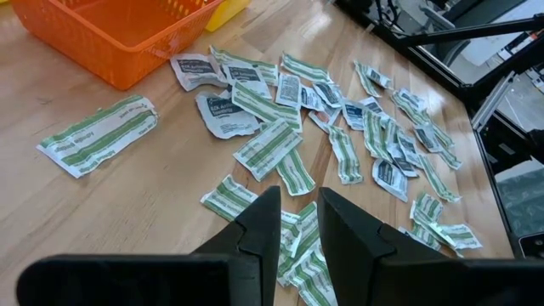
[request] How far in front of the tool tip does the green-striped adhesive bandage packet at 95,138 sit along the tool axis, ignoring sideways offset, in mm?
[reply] 96 mm
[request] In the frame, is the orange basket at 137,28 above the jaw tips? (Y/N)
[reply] Y
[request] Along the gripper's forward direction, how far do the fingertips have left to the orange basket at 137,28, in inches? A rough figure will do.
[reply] 8 in
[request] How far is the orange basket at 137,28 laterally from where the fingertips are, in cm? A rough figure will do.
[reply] left by 15 cm
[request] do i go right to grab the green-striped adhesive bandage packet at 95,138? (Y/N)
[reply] N
